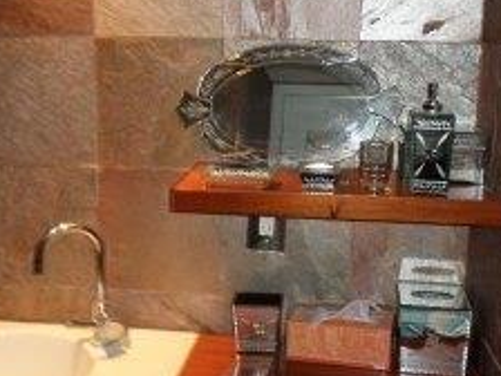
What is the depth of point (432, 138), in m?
1.397
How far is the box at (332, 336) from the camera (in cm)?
163.0
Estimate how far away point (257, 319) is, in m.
1.698
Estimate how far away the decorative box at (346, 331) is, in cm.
163.0
